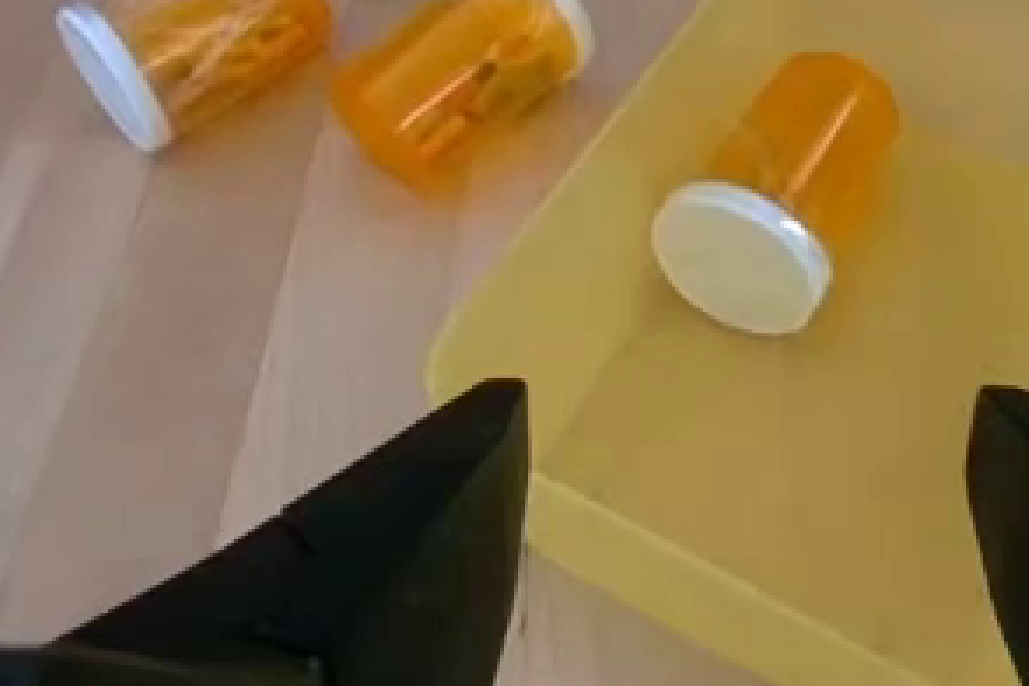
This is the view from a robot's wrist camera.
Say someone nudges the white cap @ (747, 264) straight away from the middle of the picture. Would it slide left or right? Right
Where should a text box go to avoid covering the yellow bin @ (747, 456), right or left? Left
